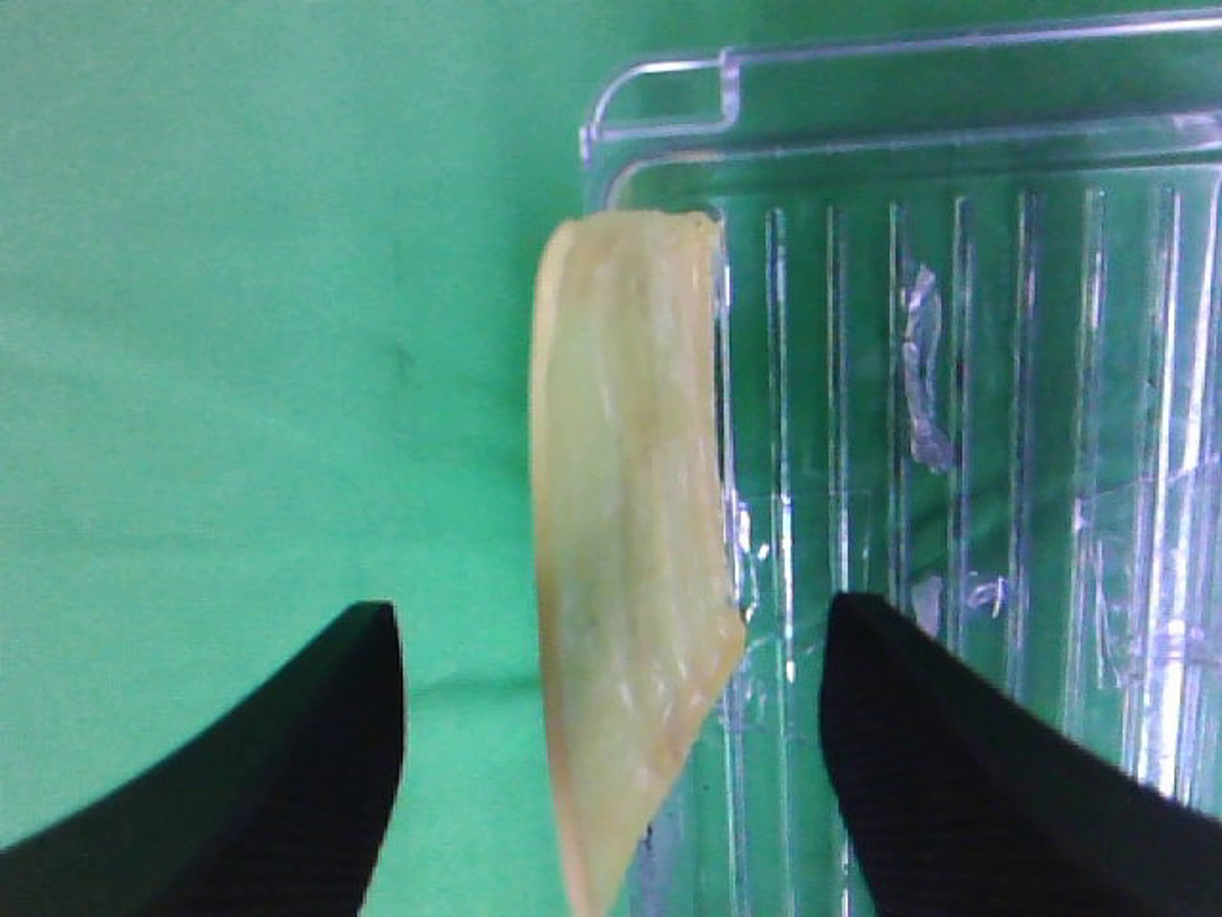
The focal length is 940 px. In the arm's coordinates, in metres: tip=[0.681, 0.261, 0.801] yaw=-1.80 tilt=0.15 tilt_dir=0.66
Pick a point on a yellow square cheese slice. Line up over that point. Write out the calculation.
Yellow square cheese slice: at (631, 480)
Where the gripper would land: (610, 645)
Gap right in the picture ≈ 0.001 m
Gap up in the picture ≈ 0.017 m
Picture right, in the arm's axes = (cos(yaw), sin(yaw)) = (cos(-1.80), sin(-1.80)) = (-0.227, -0.974)
Picture up, in the arm's axes = (-sin(yaw), cos(yaw)) = (0.974, -0.227)
Move = gap right × picture right + gap up × picture up = 0.001 × (-0.227, -0.974) + 0.017 × (0.974, -0.227) = (0.016, -0.005) m
Target = tip + move = (0.681, 0.261) + (0.016, -0.005) = (0.697, 0.256) m
Length of the move = √(0.016² + (-0.005)²) = 0.017 m
Lined up before moving (within 0.02 m)? 0.017 < 0.02, so yes
